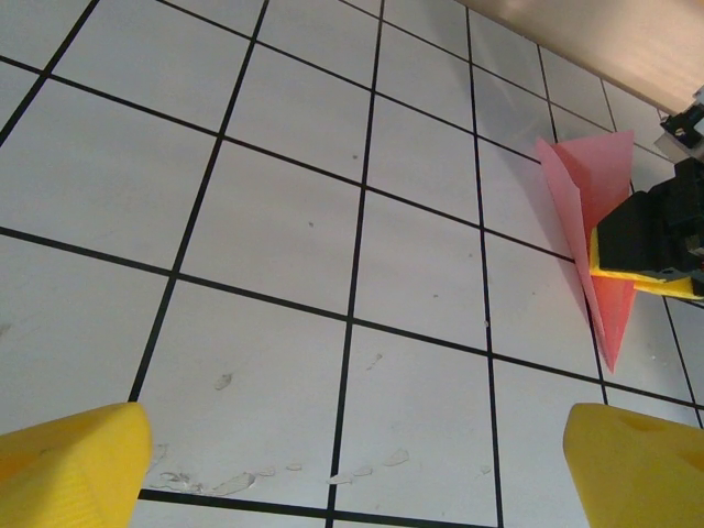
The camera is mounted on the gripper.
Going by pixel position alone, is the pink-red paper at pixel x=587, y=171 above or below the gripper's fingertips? The pink-red paper at pixel x=587, y=171 appears above the gripper's fingertips in the photo.
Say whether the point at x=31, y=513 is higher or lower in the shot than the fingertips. In the shot, the point at x=31, y=513 appears lower than the fingertips.
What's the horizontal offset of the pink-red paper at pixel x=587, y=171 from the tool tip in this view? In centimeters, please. From here, 21.1 cm right.
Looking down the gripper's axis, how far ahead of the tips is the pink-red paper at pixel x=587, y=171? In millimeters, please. Something like 320 mm.
